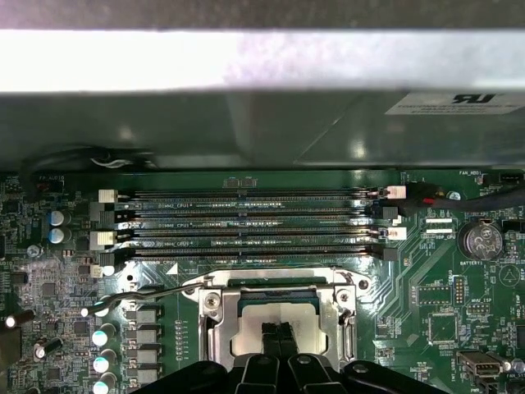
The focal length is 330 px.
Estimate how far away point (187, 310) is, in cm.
17.3
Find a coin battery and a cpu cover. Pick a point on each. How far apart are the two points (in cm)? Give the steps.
Coin battery: pixel (480, 240), depth ≈ 17.4 cm
Cpu cover: pixel (215, 328), depth ≈ 16.7 cm
Gap across the image ≈ 14.9 cm
Depth gap = 17.4 - 16.7 = 0.7 cm
Distance = √(gap across the image² + depth gap²) = √(14.9² + 0.7²) = 14.9 cm
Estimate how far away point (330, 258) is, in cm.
17.5
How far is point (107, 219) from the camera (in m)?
0.154
